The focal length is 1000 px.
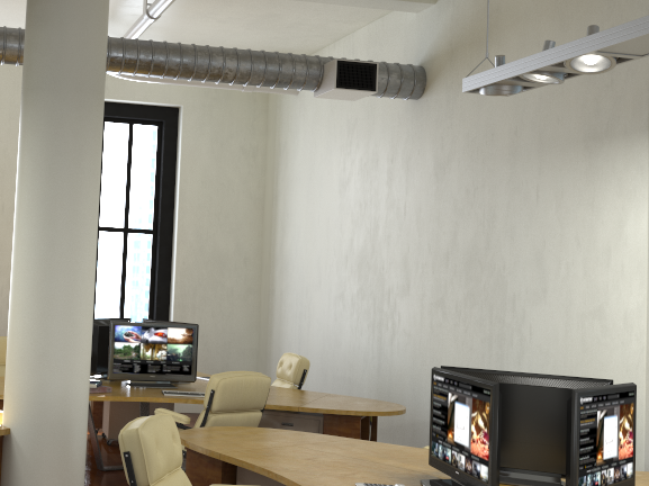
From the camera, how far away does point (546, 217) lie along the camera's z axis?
25.8 ft

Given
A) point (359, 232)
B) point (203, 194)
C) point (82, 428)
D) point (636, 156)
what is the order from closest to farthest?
1. point (82, 428)
2. point (636, 156)
3. point (359, 232)
4. point (203, 194)

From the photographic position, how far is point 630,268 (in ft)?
23.1

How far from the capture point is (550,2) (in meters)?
7.95

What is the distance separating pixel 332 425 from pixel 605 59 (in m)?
3.81

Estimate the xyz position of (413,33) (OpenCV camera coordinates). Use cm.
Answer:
(81, -198, 983)

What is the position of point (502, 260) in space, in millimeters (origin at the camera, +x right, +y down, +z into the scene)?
(1331, 129, 8347)

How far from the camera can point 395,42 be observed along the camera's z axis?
10157 mm

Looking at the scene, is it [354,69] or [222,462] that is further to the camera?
[354,69]

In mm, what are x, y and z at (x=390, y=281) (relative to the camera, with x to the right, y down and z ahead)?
(601, 367, 9991)

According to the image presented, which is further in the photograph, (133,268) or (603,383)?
(133,268)

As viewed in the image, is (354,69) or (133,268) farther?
(133,268)

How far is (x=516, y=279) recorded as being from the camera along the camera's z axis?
26.8 ft

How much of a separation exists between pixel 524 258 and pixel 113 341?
334 cm

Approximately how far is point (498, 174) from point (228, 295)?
5.43m

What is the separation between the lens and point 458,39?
9.09 m

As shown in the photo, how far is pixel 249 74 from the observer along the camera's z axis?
8.92 meters

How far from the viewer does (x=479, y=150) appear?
8709 millimetres

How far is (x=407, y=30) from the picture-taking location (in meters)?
9.94

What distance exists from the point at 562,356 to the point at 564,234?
852 millimetres

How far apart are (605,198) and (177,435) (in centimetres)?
370

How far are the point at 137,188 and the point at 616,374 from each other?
15097 mm

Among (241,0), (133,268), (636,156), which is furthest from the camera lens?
(133,268)
